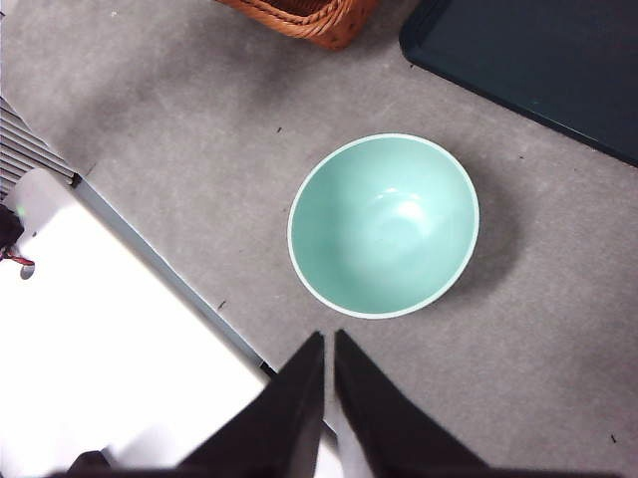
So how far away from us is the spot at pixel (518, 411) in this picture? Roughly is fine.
27 centimetres
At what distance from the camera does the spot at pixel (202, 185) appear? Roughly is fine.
41 centimetres
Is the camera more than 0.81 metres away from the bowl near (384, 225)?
no
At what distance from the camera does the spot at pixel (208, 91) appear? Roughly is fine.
44 centimetres
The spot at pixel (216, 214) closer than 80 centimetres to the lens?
yes
